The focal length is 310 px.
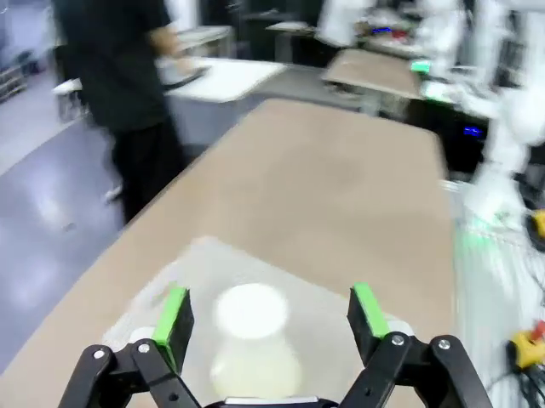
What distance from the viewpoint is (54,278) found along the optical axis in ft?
4.79

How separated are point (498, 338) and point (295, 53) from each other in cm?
472.1

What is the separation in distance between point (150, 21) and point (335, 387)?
1.01m

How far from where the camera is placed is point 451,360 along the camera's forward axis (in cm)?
8.0

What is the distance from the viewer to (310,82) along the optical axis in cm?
402.7

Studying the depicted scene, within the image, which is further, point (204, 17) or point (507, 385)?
point (204, 17)

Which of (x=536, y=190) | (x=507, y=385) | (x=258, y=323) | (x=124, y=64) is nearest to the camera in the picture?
(x=258, y=323)

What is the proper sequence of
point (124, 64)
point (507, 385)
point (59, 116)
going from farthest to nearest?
point (59, 116)
point (124, 64)
point (507, 385)

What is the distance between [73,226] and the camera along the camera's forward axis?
1790 mm

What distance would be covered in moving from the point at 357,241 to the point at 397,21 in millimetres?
4369

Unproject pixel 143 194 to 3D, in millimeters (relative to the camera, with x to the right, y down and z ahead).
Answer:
(-512, -63, 1172)

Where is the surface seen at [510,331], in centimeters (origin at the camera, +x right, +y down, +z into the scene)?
(54.7, 27.9, 50.8)

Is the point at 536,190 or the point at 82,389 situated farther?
the point at 536,190

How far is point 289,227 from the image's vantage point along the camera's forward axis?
0.56m

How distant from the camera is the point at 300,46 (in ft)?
13.91

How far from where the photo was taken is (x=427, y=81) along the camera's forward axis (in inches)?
64.63

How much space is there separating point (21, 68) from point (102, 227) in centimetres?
434.4

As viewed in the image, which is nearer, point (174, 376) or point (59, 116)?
point (174, 376)

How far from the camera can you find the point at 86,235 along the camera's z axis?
1.74 metres

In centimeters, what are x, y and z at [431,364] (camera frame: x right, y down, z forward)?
(5.5, 5.3, 8.6)

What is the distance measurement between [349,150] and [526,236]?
0.65 m

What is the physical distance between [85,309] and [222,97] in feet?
3.02

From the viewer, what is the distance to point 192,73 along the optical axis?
123.4 centimetres
